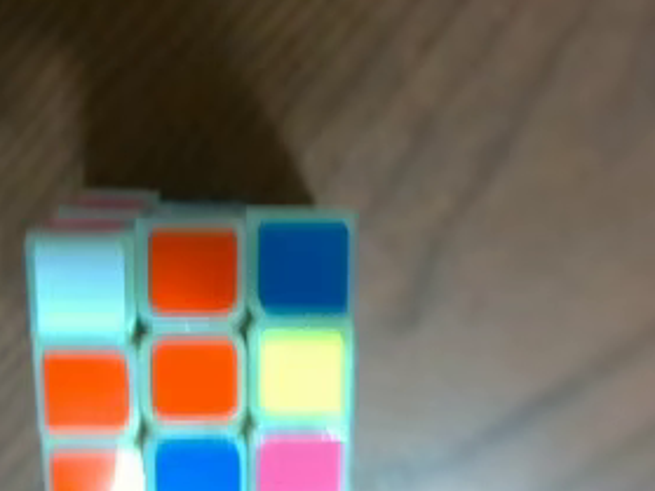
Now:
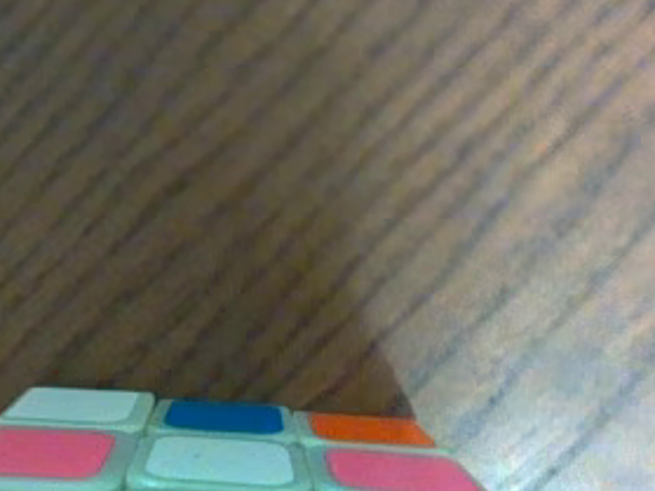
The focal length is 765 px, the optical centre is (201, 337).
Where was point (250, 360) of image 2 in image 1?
[169, 179]
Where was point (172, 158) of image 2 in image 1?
[116, 55]
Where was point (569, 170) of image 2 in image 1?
[351, 55]
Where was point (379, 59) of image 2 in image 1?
out of view
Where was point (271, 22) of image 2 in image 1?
out of view
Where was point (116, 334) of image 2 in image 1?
[87, 167]
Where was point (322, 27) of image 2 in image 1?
out of view
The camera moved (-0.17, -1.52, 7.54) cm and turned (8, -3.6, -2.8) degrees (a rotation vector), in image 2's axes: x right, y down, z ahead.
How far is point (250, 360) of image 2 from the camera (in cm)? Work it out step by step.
Match in image 1: (169, 179)
Lens distortion: small
Corrected for the turn = (169, 179) rotated by (-8, 3.6, 2.8) degrees = (222, 288)
Shift in y = 288 - 360 = -72 px
Pixels from centre = 288 - 337 = -49 px
Depth = (focal length × move down - pixels from centre × move ahead) / shift = (765 × (-1.52) - (-49) × 7.54) / (-72) = (-1162.8 - (-369.46)) / (-72) = -793.34 / (-72) = 11.0 cm
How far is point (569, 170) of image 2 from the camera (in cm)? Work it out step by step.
Match in image 1: (351, 55)
Lens distortion: small
Corrected for the turn = (351, 55) rotated by (-8, 3.6, 2.8) degrees = (405, 176)
Shift in x = 405 - 569 = -164 px
Pixels from centre = 405 - 201 = 204 px
Depth = (focal length × move right - pixels from centre × move ahead) / shift = (765 × (-0.17) - 204 × 7.54) / (-164) = (-130.05 - 1538.16) / (-164) = -1668.21 / (-164) = 10.2 cm
